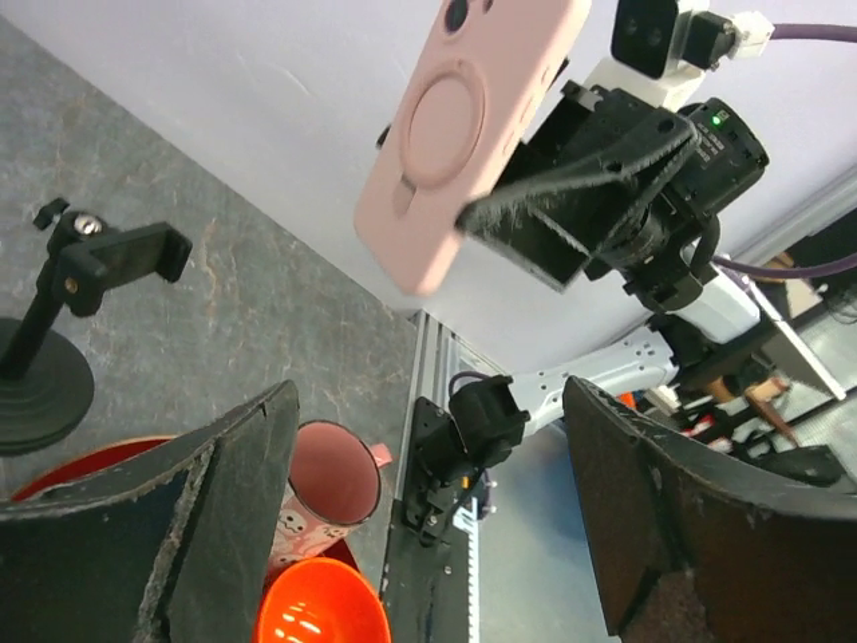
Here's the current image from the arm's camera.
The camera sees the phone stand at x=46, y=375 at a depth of 392 mm.
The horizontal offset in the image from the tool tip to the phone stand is 293 mm to the left.
